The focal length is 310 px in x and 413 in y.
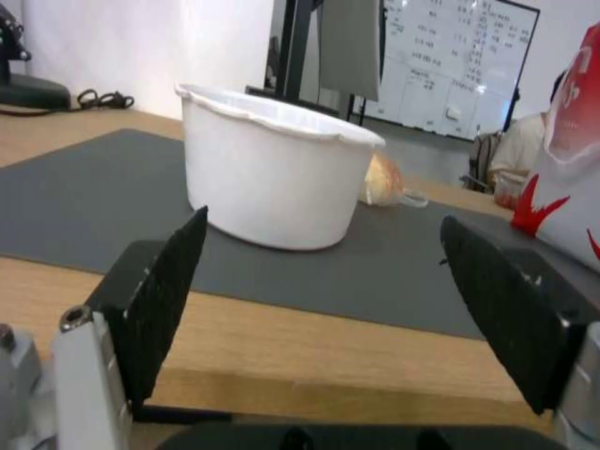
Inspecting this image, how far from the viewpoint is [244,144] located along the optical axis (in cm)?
25.3

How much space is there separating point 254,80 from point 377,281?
0.58 metres

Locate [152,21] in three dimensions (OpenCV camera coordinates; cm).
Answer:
(-33.7, -35.3, 68.8)

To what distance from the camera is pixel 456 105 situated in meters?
2.84

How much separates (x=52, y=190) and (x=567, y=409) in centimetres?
38.3

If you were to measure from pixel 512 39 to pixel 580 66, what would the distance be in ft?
9.55

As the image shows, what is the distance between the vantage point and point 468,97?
2.83m

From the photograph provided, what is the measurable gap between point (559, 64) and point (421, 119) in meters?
1.42

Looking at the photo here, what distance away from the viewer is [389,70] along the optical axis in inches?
105.80

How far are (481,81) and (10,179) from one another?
3353 millimetres

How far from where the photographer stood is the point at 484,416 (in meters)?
0.21

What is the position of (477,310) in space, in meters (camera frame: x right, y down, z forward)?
(0.064, 0.023, 0.108)

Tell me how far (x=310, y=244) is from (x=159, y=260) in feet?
0.71

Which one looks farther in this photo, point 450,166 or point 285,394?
point 450,166

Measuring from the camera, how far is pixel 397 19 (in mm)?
2554

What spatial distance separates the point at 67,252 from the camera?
224mm

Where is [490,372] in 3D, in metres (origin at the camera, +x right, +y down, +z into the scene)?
(0.145, 0.083, 0.227)

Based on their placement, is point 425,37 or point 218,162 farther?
point 425,37

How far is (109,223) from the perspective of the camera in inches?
10.62

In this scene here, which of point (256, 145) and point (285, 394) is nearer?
point (285, 394)

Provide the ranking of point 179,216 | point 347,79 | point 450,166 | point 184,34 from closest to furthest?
1. point 179,216
2. point 184,34
3. point 347,79
4. point 450,166

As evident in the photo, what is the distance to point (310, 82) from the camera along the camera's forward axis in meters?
2.84

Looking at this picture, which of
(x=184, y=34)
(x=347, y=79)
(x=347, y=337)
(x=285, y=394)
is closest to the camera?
(x=285, y=394)
